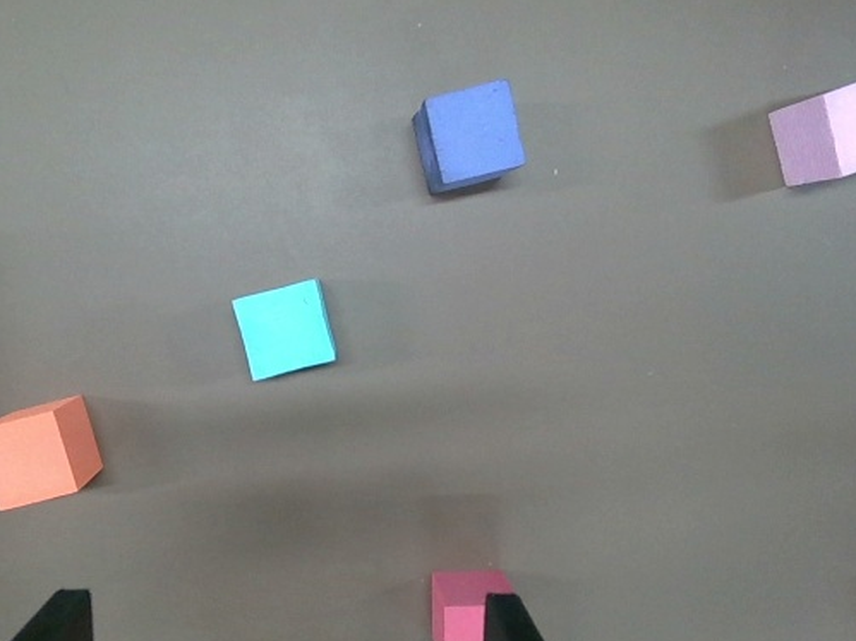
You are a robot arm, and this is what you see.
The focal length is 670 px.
1. Please estimate how far the orange cube at pixel (40, 451) lies ahead of the gripper tips along its pointing axis.
around 12.0 in
2. How far away is the free blue block at pixel (467, 127) from the hand's fingertips?
around 14.8 in
3. What lateral correction lines the TCP up with the orange cube at pixel (40, 451)?
7.8 in to the left
4. How much reach is still needed along the approach axis to get level with the pink cube at pixel (458, 593)?
around 13.5 in
5. Which way should the end effector shift to line up with the pink cube at pixel (458, 593), left or right?
right
